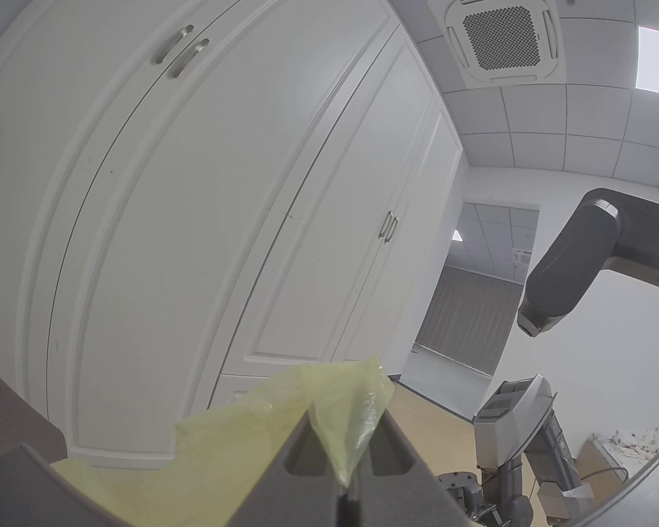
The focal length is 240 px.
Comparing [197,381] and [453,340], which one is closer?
[197,381]

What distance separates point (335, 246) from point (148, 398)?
63.9 cm

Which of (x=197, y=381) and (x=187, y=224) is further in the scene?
(x=197, y=381)

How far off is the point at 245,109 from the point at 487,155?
3.02 metres

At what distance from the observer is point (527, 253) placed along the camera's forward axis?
386.9 cm

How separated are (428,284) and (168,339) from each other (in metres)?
2.59

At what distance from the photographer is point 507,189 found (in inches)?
90.34

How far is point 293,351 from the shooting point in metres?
0.70

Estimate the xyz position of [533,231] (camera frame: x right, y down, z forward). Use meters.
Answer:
(3.392, -0.545, 3.133)

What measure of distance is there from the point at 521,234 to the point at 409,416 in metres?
3.76

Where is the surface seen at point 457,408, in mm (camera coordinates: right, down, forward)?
(1400, 1631, 2163)

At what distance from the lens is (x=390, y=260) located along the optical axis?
926 millimetres

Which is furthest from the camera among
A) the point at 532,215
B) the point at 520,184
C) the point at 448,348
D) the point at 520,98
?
the point at 448,348

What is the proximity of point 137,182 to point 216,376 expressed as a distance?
47.5cm

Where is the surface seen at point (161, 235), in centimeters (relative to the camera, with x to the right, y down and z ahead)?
(-32.7, -5.4, 40.8)

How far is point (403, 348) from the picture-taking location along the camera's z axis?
2527mm

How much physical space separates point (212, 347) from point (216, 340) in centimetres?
2.1

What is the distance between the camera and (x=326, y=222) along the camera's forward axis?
2.200 feet

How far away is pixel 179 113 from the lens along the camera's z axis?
0.37 metres

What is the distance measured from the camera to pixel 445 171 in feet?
3.57

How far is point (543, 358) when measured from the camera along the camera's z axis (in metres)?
1.63

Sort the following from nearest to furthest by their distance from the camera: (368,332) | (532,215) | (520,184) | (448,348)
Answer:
(368,332) < (520,184) < (532,215) < (448,348)

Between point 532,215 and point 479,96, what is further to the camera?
point 532,215
